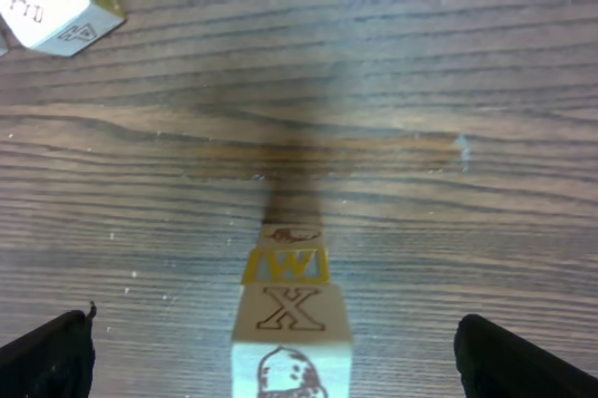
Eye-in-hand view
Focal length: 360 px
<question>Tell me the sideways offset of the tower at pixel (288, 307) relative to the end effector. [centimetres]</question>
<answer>0.2 cm to the right</answer>
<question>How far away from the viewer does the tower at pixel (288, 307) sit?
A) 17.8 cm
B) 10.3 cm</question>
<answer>B) 10.3 cm</answer>
